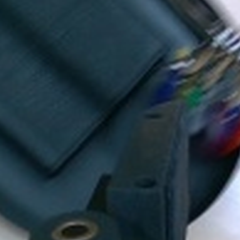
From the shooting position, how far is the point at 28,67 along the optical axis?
29.6cm

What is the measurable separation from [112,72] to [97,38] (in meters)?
0.021

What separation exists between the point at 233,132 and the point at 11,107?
0.114 m

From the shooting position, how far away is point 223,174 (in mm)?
277

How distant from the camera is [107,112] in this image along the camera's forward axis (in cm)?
28.8

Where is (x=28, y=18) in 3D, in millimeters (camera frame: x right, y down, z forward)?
(-47, -54, 302)

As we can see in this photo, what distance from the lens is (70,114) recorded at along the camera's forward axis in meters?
0.291

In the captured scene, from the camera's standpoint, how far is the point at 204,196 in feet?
0.925

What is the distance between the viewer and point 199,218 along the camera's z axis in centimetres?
28.9

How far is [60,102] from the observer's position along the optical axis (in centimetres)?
29.2

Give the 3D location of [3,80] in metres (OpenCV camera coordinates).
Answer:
(-0.058, -0.020, 0.293)

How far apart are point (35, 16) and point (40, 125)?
0.061 meters

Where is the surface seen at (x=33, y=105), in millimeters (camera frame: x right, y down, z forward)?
(-43, -7, 290)

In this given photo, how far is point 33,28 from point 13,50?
0.053 ft

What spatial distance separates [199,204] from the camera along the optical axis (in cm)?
28.1

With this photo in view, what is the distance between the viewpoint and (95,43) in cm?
30.2
